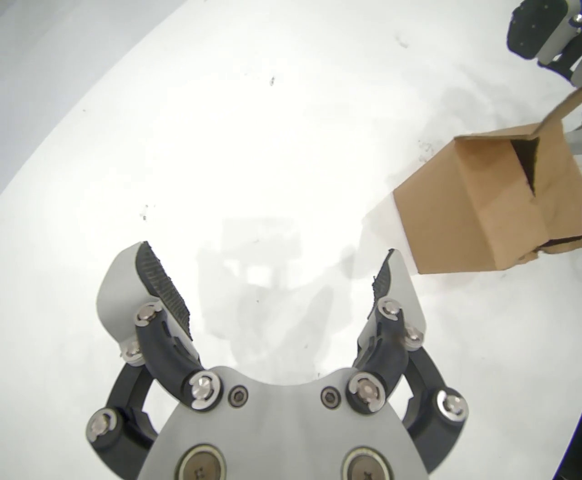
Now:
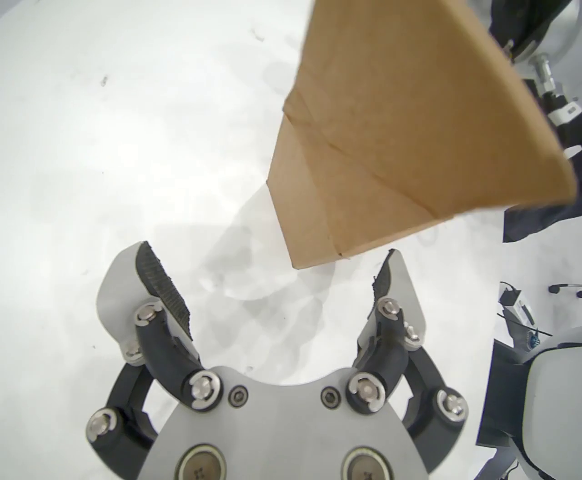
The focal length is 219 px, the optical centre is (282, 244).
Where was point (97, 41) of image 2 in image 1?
[264, 43]
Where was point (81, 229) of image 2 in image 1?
[254, 206]
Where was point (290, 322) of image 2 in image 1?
hidden
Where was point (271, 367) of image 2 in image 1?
hidden
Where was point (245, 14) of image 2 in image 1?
[389, 21]
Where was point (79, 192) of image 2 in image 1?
[254, 175]
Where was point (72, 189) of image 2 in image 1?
[249, 172]
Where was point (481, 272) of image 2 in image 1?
out of view
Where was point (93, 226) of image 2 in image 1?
[264, 204]
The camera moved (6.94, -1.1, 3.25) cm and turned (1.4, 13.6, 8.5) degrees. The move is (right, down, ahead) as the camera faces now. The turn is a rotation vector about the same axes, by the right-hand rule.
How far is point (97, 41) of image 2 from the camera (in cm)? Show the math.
In image 1: (264, 43)
Lens distortion: too large to triangulate
Estimated depth ≈ 17.6 cm
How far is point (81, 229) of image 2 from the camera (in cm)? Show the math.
In image 1: (254, 206)
Lens distortion: too large to triangulate
Estimated depth ≈ 14.5 cm
